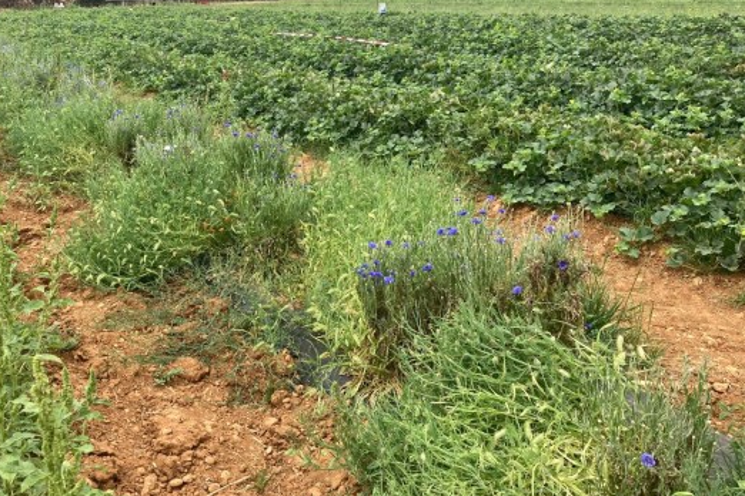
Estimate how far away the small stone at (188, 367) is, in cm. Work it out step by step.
Opposite edges: (167, 366), (209, 372)
Actual span ≈ 20.4 cm
Apparent span = √((209 - 167)² + (372 - 366)²) = 42 px
Focal length ≈ 670 px
Depth = focal length · actual span / apparent span = 670 · 20.4 / 42 = 325.4 cm
